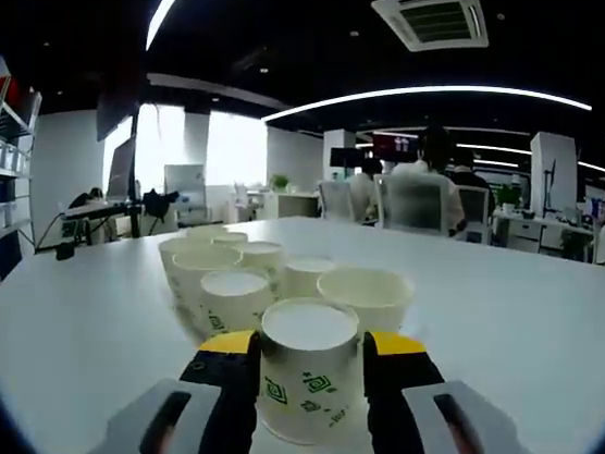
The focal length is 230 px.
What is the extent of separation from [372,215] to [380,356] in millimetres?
2027

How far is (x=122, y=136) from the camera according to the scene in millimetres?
3156

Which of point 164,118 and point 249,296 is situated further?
point 164,118

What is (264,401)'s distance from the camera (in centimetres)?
10.4

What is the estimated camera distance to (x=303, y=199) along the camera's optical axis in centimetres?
409.1

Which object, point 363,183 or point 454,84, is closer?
point 363,183

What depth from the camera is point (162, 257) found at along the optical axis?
0.774 feet

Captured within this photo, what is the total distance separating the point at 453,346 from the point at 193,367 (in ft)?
0.783

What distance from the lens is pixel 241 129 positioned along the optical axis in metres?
5.150

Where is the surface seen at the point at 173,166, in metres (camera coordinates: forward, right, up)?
(4.006, -2.594, 1.221)

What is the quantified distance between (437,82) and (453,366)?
13.349 feet

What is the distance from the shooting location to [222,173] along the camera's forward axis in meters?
4.981

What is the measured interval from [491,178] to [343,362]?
6327mm

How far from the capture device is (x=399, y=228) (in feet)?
4.076

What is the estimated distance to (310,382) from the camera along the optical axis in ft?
0.278

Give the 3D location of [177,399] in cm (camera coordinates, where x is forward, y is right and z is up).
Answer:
(5.1, -4.1, -5.6)

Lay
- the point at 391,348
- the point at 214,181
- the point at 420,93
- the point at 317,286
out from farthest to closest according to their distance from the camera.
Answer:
the point at 214,181 → the point at 420,93 → the point at 317,286 → the point at 391,348

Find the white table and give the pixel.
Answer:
(68, 333)
